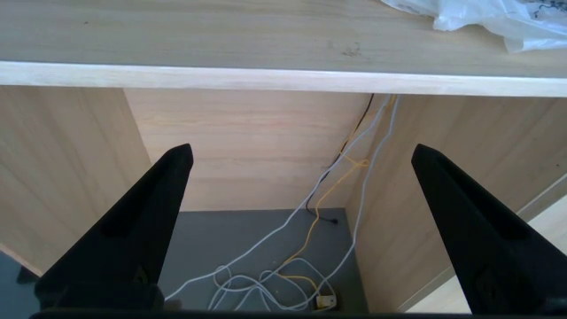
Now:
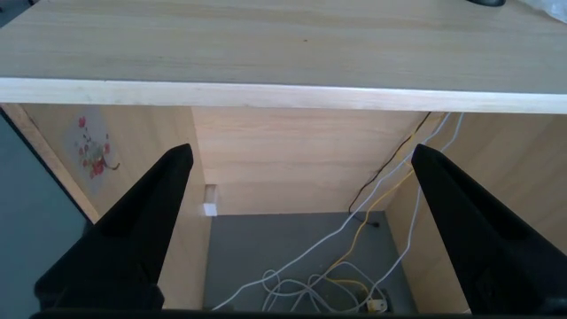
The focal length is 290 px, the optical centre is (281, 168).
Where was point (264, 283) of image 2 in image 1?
[215, 279]
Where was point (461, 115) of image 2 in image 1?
[396, 110]
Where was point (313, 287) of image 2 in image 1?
[263, 283]
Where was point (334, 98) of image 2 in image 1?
[66, 76]
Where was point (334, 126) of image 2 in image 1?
[274, 121]
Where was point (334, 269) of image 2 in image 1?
[287, 265]
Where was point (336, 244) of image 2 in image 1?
[291, 240]
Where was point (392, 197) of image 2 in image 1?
[349, 194]
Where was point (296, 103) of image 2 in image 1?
[29, 81]
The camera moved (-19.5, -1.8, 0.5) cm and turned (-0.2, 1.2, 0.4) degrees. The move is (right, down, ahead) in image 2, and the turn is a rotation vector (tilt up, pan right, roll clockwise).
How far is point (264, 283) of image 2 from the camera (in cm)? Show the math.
Same point in image 1: (215, 279)
Lens distortion: small
Without the rotation = (215, 279) rotated by (0.2, -1.2, -0.4) degrees = (209, 279)
Disparity in x = 209 - 264 = -55 px
Pixels from centre = 209 - 281 = -72 px
Depth = (focal length * move right - pixels from centre * move ahead) / disparity = (290 * (-19.5) - (-72) * 0.5) / (-55) = (-5655 - (-36)) / (-55) = -5619 / (-55) = 102.2 cm
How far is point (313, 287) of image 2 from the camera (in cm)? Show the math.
Same point in image 1: (263, 283)
Lens distortion: small
Without the rotation = (263, 283) rotated by (0.2, -1.2, -0.4) degrees = (258, 282)
Disparity in x = 258 - 313 = -55 px
Pixels from centre = 258 - 281 = -23 px
Depth = (focal length * move right - pixels from centre * move ahead) / disparity = (290 * (-19.5) - (-23) * 0.5) / (-55) = (-5655 - (-11.5)) / (-55) = -5643.5 / (-55) = 102.6 cm
